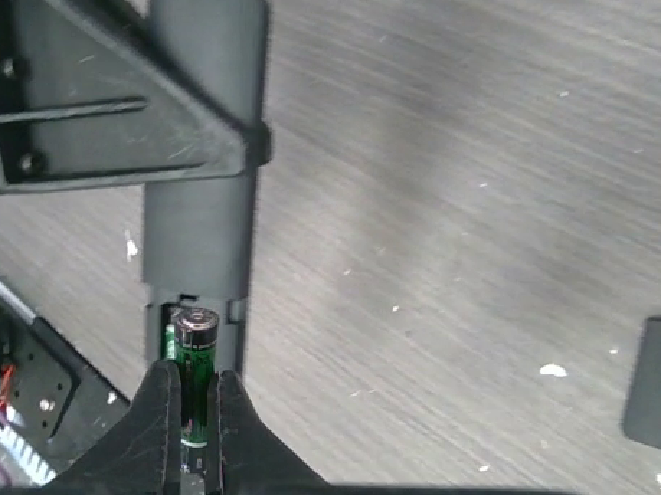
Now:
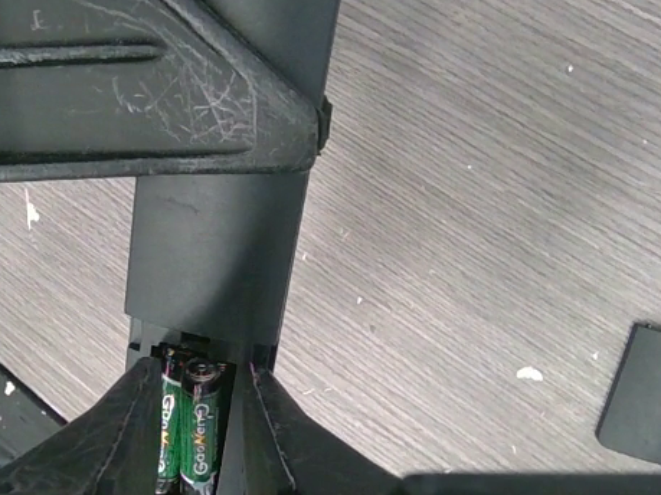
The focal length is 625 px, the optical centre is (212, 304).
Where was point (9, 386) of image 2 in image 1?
[111, 396]
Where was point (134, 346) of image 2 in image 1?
[150, 306]
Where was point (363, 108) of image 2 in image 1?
[390, 143]
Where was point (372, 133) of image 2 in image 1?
[398, 162]
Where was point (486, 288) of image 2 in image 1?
[505, 292]
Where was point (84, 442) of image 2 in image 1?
on the gripper
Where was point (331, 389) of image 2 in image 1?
[375, 390]
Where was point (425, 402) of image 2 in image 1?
[459, 400]
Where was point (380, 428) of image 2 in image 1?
[420, 426]
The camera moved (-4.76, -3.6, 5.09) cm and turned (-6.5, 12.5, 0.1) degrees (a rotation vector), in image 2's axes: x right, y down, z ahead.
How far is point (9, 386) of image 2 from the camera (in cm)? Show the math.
In image 1: (111, 396)
Lens distortion: small
With the camera's turn undone = (111, 396) rotated by (6.5, -12.5, -0.1) degrees = (-35, 328)
Parallax in y = 328 - 386 = -58 px
Pixels from centre = 328 - 304 = 24 px
Depth = (focal length * move down - pixels from centre * move ahead) / parallax = (625 * (-3.6) - 24 * 5.09) / (-58) = (-2250 - 122.16) / (-58) = -2372.16 / (-58) = 40.9 cm
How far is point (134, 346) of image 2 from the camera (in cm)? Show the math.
In image 1: (150, 306)
Lens distortion: small
With the camera's turn undone = (150, 306) rotated by (6.5, -12.5, -0.1) degrees = (6, 233)
Parallax in x = 6 - 134 = -128 px
Pixels from centre = 6 - 212 = -206 px
Depth = (focal length * move right - pixels from centre * move ahead) / parallax = (625 * (-4.76) - (-206) * 5.09) / (-128) = (-2975 - (-1048.54)) / (-128) = -1926.46 / (-128) = 15.1 cm
